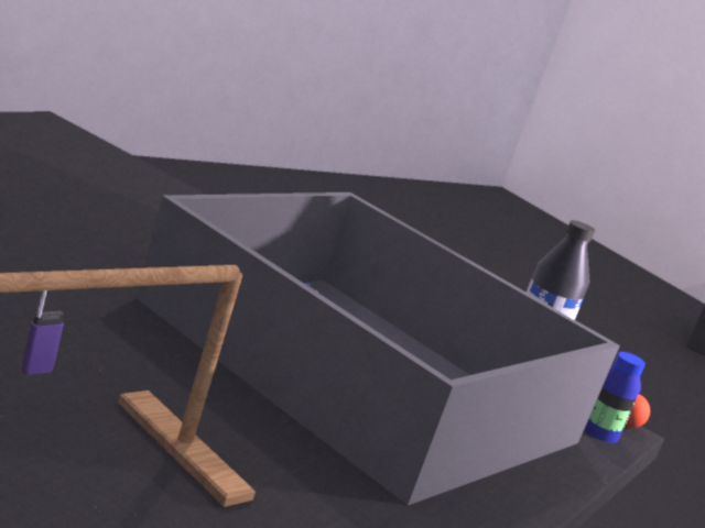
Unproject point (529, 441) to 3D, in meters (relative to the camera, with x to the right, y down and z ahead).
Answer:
(0.175, 0.176, 1.110)

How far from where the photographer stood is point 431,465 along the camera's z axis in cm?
97.8

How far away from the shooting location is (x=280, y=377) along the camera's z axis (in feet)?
3.515

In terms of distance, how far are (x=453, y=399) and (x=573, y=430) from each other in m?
0.279

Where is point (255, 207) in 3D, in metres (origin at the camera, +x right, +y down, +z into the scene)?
(-0.110, -0.064, 1.265)

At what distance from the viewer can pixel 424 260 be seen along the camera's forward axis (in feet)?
4.314

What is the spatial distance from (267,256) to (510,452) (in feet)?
1.287

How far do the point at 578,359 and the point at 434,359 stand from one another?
22.7cm

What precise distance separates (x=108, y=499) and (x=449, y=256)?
56.2cm

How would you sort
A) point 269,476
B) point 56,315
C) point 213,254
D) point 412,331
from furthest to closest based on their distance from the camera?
point 412,331, point 213,254, point 269,476, point 56,315

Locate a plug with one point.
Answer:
[43,342]

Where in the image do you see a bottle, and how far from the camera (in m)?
[616,398], 1.216 m

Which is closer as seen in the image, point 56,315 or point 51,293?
point 56,315

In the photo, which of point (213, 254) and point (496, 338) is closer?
point (213, 254)

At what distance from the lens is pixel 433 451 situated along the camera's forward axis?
0.969m

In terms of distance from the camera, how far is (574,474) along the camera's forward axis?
1.135 metres

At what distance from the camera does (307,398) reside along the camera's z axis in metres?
1.050

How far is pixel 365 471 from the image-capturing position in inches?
39.73

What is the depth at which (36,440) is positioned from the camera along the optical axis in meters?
0.897
